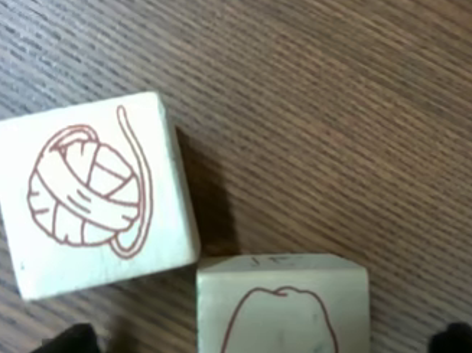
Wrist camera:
If the image were flipped top-to-bottom, would the red drawing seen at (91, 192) lie to the right or left of the pale wooden cube seen at (283, 303)?
left
Suppose the red drawing got nudged directly away from the pale wooden cube seen at (283, 303). Would it move to the right or left in the image?
left
